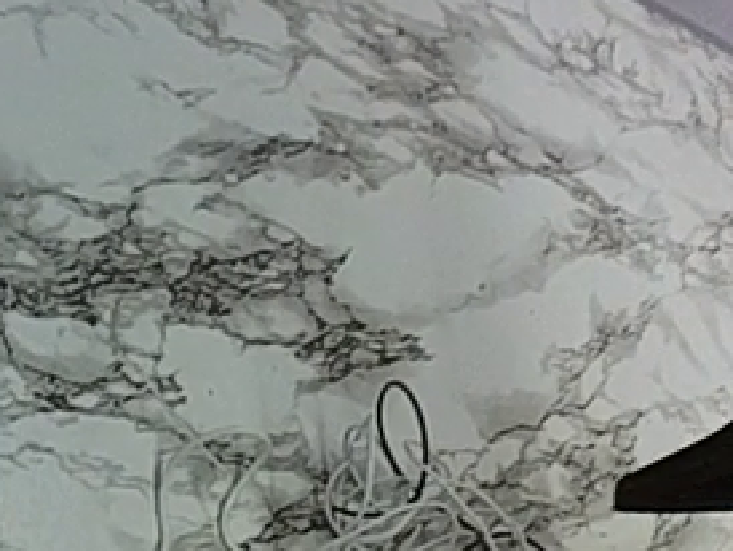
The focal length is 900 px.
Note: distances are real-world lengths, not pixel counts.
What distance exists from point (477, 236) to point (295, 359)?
13.7cm

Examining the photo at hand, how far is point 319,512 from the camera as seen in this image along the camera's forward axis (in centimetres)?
32.8

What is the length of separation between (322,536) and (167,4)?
23.8 centimetres

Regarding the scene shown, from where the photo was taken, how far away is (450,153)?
46.0 cm

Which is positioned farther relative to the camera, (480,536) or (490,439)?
(490,439)

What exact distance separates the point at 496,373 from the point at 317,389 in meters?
0.102

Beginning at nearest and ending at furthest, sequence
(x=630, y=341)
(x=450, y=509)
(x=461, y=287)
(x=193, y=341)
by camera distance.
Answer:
(x=193, y=341) < (x=450, y=509) < (x=461, y=287) < (x=630, y=341)

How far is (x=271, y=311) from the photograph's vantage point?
35.1 cm

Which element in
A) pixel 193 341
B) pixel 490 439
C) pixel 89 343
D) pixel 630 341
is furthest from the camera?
pixel 630 341

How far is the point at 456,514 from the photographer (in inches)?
14.42

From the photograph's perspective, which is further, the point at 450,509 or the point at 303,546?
the point at 450,509

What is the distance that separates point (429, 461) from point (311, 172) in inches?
5.28

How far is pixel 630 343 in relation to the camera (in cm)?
48.8

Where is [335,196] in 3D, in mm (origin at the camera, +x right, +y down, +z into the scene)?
(-13, -35, 397)

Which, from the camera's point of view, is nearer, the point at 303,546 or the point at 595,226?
the point at 303,546

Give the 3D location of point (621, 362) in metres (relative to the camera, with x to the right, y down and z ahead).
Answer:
(0.139, 0.046, 0.478)

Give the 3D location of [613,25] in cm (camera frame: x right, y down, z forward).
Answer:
(18.8, -18.4, 64.3)

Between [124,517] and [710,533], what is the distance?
0.339 m

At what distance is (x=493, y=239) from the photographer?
0.451m

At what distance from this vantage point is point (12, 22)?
331 mm

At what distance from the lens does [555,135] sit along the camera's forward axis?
52.8 centimetres

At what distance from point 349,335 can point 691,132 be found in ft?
1.309

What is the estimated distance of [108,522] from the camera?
0.278m
